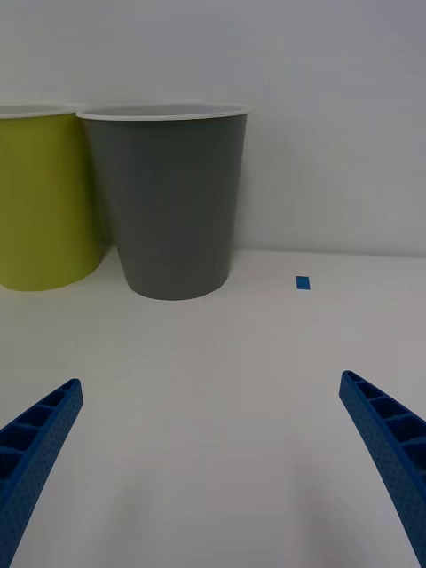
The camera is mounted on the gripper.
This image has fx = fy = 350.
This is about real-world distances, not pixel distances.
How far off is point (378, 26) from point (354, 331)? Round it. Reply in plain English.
Somewhere around 0.39 m.

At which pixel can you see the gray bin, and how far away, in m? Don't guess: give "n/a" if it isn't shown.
(168, 204), 0.40 m

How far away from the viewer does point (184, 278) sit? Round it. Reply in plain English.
0.46 m or so.

